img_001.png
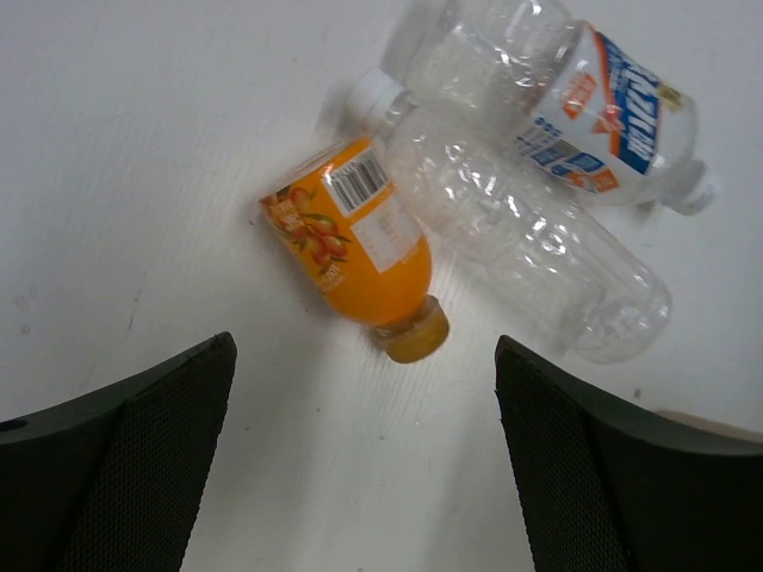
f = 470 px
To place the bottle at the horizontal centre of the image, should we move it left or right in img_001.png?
left

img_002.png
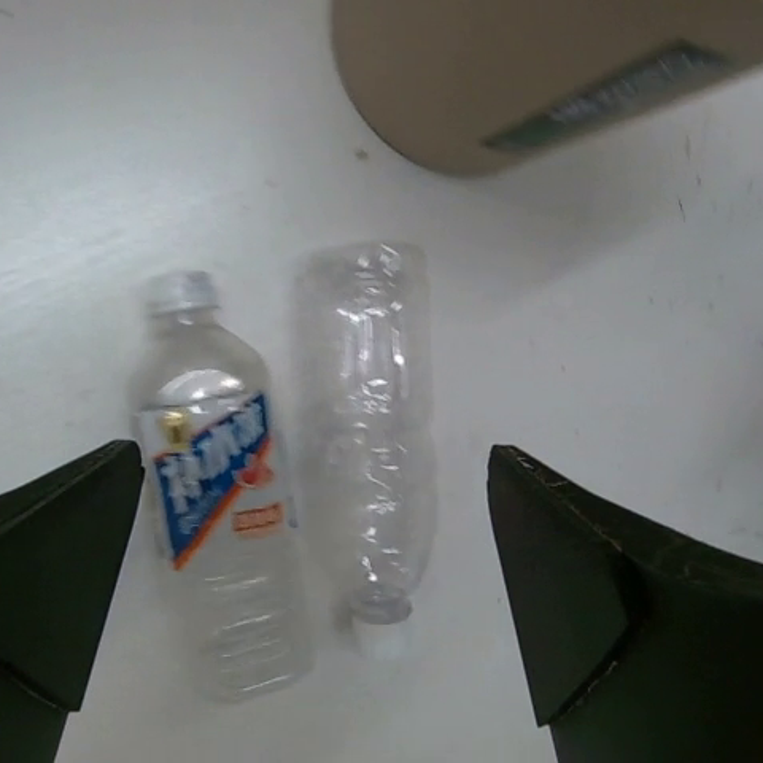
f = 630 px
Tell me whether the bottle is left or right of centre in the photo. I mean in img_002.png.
left

